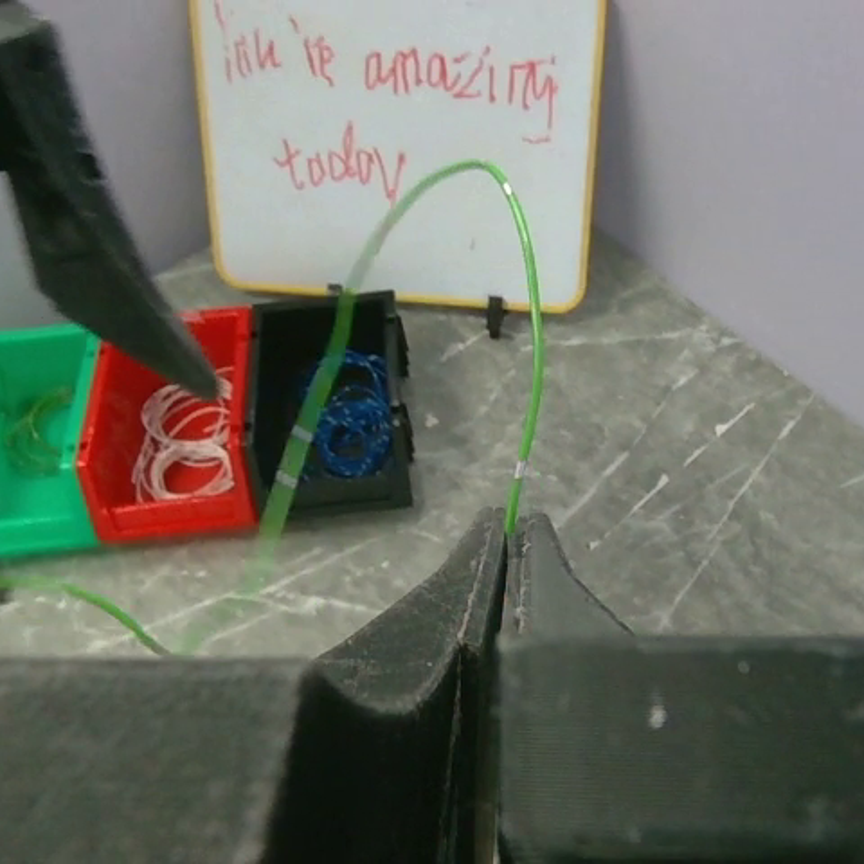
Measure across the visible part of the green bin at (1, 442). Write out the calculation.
Real span ≈ 18.8 cm
Opposite edges: (1, 332), (3, 559)
Span in the image = √((3 - 1)² + (559 - 332)²) = 227 px
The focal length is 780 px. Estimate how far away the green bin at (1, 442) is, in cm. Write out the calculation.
Distance = focal length × real span / span in the image = 780 × 18.8 / 227 = 64.6 cm
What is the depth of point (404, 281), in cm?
72.3
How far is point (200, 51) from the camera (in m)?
0.665
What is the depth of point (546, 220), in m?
0.689
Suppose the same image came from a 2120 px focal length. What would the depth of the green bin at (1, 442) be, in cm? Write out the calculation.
Distance = focal length × real span / span in the image = 2120 × 18.8 / 227 = 175.6 cm
